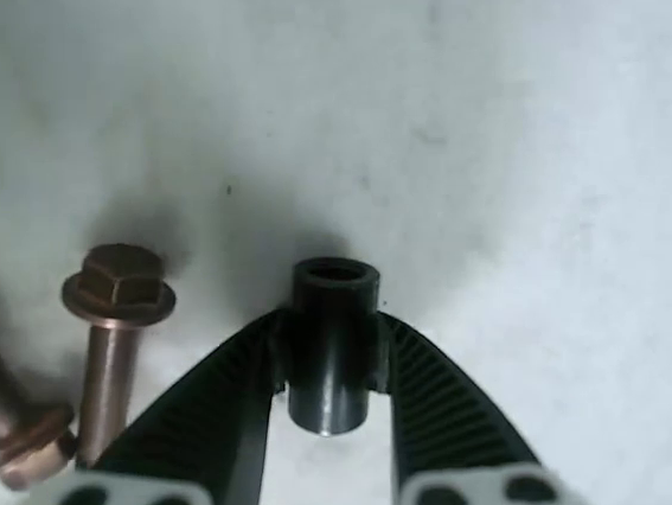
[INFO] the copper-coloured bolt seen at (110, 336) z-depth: 10 centimeters
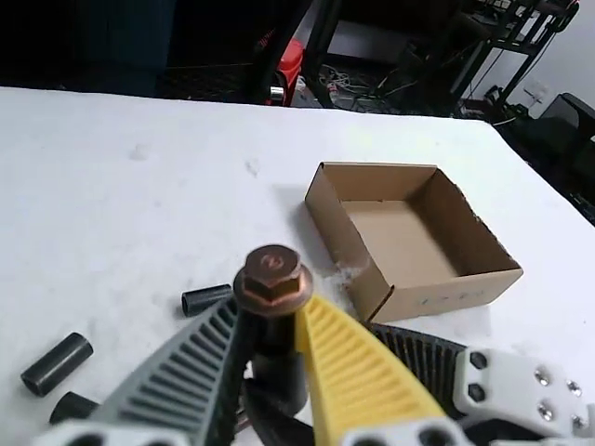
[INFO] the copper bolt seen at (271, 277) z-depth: 11 centimeters
